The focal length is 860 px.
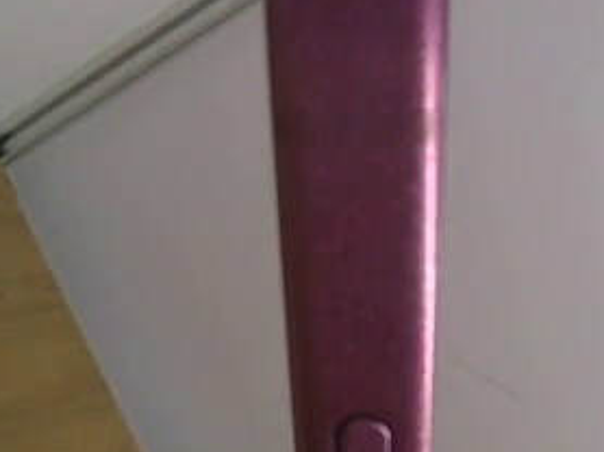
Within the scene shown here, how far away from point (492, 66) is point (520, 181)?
0.097 m

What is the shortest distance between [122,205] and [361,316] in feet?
2.591

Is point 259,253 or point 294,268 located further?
point 259,253

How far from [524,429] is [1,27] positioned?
0.526 metres

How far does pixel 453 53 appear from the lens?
0.728 m

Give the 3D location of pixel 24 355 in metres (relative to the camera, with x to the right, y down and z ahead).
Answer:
(-0.220, 0.104, 0.688)

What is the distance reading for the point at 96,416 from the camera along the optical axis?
0.724 meters

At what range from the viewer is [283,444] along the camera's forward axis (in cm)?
77.0

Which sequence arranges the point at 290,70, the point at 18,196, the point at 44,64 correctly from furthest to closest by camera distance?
the point at 18,196 → the point at 44,64 → the point at 290,70

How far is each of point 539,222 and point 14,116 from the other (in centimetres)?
49.2

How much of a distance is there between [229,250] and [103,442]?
20.3 centimetres

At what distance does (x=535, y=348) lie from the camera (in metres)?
0.705

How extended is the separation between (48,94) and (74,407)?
295 millimetres

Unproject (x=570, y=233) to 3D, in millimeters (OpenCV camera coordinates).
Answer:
(222, 6, 697)

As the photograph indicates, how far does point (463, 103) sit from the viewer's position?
2.379ft

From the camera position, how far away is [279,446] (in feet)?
2.531

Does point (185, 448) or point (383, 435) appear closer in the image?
point (383, 435)

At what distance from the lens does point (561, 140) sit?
699mm

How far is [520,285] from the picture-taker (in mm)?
709

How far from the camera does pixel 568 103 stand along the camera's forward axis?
69.8 centimetres

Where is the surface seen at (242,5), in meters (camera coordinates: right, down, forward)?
(-0.050, -0.188, 0.779)

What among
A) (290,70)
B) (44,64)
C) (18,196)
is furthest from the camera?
(18,196)

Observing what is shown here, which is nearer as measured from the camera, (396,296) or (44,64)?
(396,296)
